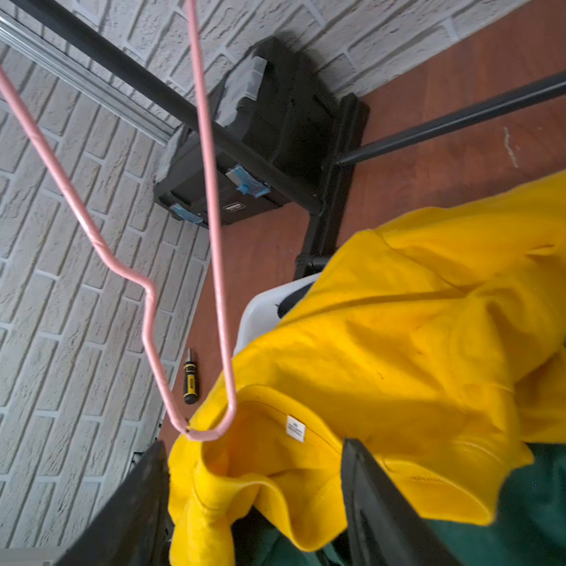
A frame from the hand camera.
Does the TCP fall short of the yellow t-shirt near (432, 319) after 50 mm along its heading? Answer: Yes.
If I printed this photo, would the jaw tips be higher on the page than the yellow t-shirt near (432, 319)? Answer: No.
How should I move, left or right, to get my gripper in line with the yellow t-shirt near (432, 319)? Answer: Right.
